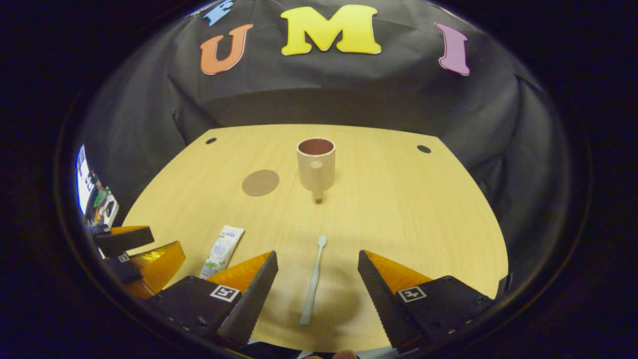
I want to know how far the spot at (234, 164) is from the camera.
Approximately 0.467 m.
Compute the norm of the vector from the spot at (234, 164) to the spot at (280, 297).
It's about 0.425 m.
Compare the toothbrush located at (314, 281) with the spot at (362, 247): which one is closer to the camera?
Going with the toothbrush located at (314, 281).
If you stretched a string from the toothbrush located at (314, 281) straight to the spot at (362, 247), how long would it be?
Somewhere around 0.099 m.
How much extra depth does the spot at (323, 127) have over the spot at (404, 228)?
Something like 0.360 m.
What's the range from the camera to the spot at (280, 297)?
Approximately 0.183 m.
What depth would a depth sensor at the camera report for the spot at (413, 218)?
Depth: 0.284 m.
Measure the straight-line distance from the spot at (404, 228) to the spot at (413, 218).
roughly 0.035 m
